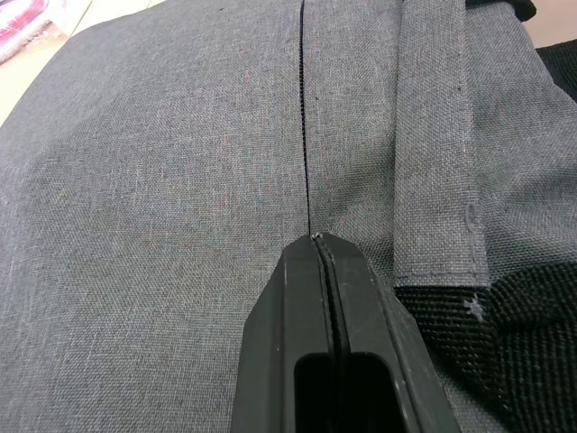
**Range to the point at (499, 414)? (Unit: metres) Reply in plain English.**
Depth: 0.073 meters.

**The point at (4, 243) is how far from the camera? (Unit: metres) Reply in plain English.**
Estimated at 0.126 meters.

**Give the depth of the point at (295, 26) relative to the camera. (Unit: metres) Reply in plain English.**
Close to 0.124 meters.

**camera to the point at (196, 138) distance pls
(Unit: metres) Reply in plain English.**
Roughly 0.115 meters.

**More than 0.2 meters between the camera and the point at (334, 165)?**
nope

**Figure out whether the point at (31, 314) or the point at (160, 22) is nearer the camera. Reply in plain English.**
The point at (31, 314), I think.

